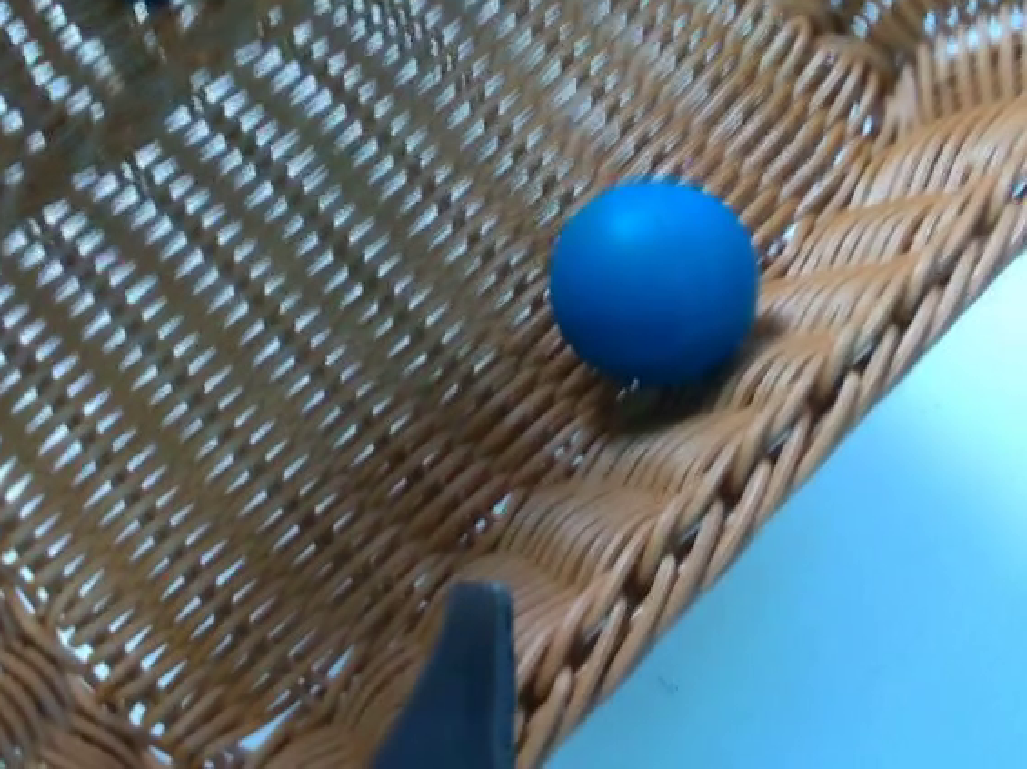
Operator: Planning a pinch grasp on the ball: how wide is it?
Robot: I'd put it at 0.046 meters.
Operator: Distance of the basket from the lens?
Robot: The depth is 0.268 meters.
